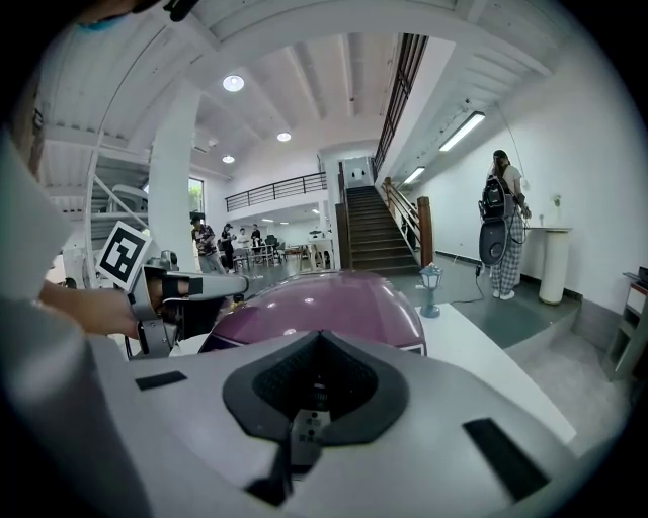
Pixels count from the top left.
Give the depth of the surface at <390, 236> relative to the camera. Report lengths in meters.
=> Looks like 3.234 m.
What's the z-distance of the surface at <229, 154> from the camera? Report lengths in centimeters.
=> 615.1 cm.
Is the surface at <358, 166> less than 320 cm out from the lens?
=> no
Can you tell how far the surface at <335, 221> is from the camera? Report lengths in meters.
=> 2.467 m.
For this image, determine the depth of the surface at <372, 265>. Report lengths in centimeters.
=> Looks like 273.0 cm.
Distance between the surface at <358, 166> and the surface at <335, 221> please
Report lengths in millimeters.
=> It comes to 6503 mm.
